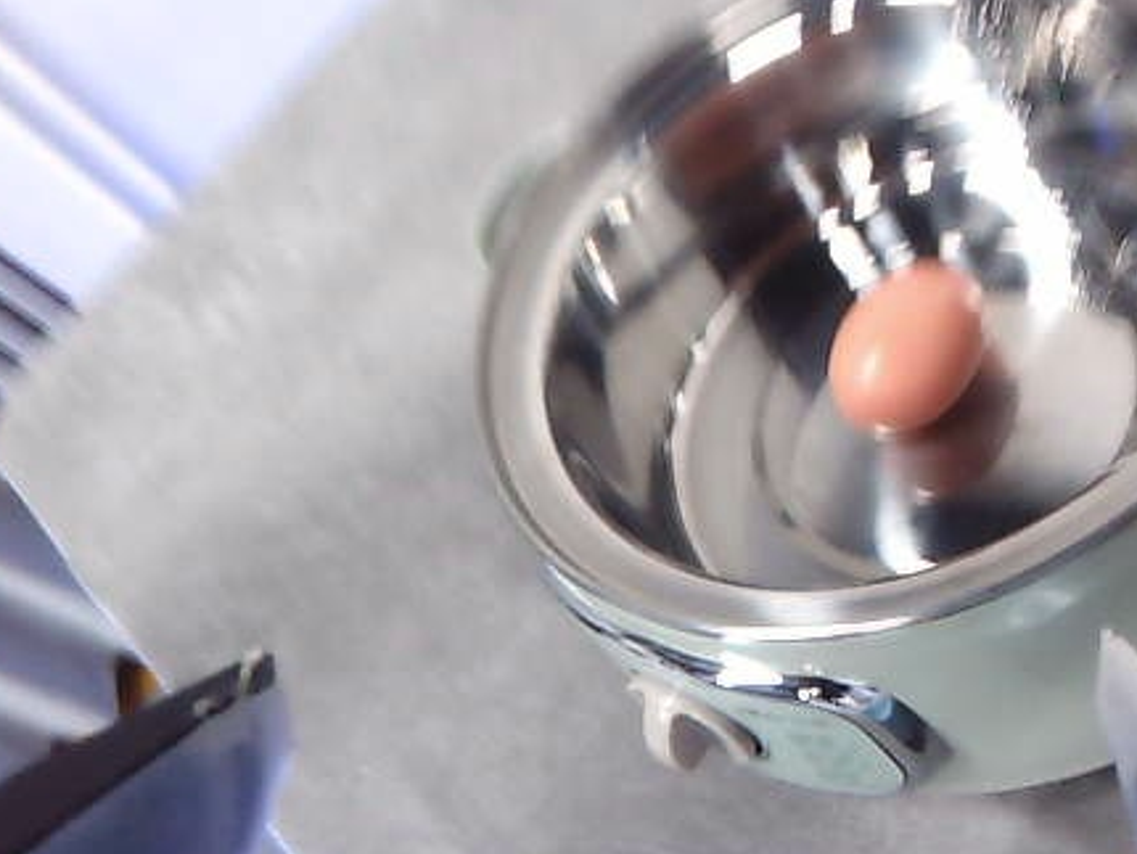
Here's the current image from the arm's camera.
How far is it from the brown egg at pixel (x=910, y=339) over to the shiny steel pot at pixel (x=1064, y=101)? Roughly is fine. 3 in.
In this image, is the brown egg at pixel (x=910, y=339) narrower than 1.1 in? No.
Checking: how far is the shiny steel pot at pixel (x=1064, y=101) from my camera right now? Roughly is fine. 14 in.
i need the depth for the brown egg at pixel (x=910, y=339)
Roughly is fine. 14 in.
